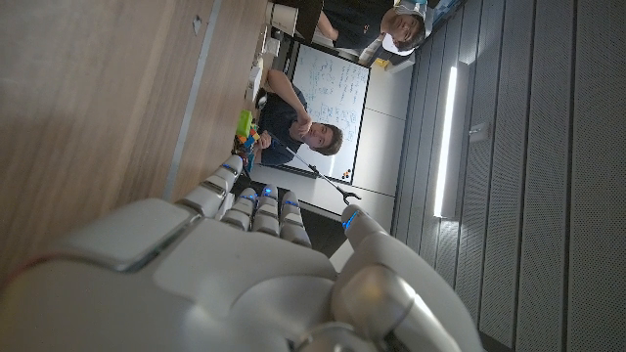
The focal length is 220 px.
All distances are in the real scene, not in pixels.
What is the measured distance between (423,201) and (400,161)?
63.7 cm

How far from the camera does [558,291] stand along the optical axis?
1.068 metres

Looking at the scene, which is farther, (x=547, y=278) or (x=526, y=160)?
(x=526, y=160)

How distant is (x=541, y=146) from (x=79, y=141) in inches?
73.67

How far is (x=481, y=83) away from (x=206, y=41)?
2.187m

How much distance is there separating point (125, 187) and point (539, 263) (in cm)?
173.9

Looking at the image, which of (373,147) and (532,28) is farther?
(373,147)

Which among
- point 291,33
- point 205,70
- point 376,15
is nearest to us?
point 205,70

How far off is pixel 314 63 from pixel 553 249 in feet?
7.056

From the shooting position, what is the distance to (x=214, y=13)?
250mm

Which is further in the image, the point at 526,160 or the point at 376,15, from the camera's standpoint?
the point at 376,15

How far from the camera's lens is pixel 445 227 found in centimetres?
178.5

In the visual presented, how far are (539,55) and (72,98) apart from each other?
2129mm

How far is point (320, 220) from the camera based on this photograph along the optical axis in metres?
0.804

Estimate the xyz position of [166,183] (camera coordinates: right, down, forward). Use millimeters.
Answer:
(-146, 2, 223)

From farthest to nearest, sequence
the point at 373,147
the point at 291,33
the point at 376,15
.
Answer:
the point at 373,147 → the point at 376,15 → the point at 291,33

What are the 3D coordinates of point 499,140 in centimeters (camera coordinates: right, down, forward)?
(131.9, -26.2, 150.1)

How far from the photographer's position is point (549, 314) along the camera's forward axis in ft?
3.541

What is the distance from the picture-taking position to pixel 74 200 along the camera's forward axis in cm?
11.9

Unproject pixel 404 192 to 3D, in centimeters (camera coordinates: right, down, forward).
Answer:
(106.7, 11.2, 241.6)

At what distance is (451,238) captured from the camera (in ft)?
5.625

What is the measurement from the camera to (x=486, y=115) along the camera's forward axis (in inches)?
64.33

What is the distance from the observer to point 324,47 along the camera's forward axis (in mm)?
2264
